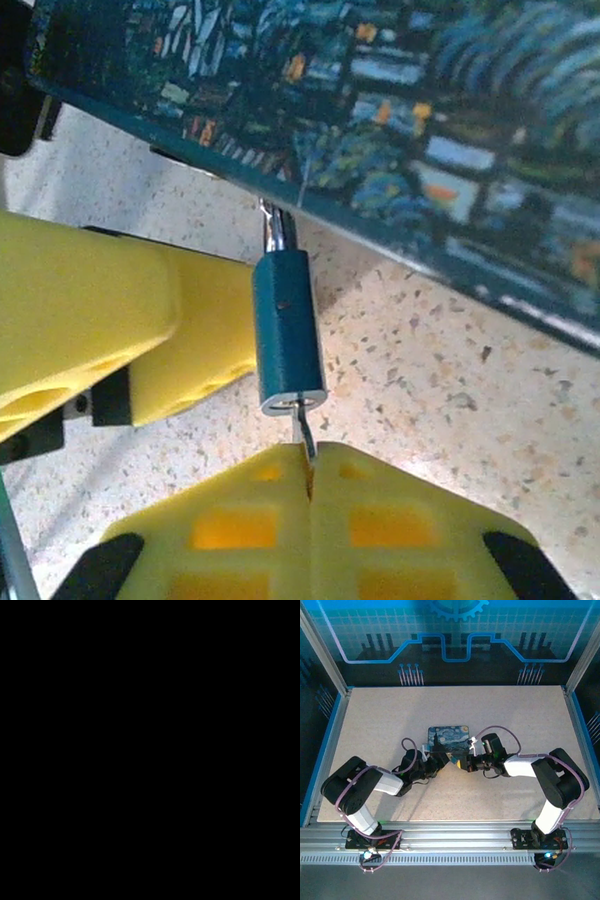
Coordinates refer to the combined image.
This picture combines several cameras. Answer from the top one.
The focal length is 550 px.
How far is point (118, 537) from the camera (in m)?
0.063
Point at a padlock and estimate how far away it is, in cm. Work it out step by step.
Pixel: (288, 334)
Endpoints: (257, 334), (317, 328)
Span in the image = √((317 - 257)² + (334 - 328)²) = 60 px
True span ≈ 1.1 cm
Depth = focal length · true span / span in the image = 550 · 1.1 / 60 = 10.1 cm
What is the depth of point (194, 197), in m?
0.218
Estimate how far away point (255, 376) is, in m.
0.177
